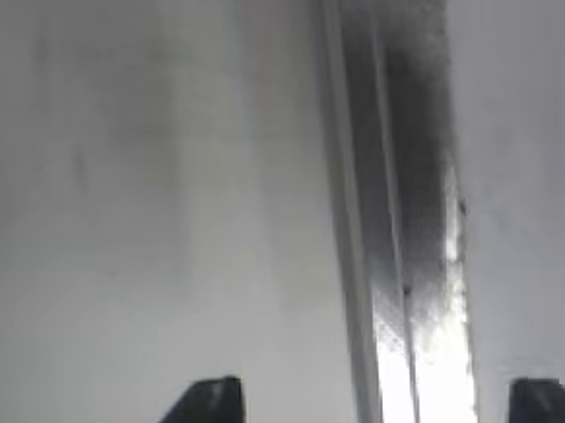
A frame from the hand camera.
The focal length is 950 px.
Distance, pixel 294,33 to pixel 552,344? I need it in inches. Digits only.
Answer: 2.9
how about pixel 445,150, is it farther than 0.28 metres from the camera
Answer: No.
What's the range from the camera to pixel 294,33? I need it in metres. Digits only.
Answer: 0.157
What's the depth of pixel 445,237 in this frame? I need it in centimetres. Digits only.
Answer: 16.7
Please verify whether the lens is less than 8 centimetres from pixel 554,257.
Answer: No.
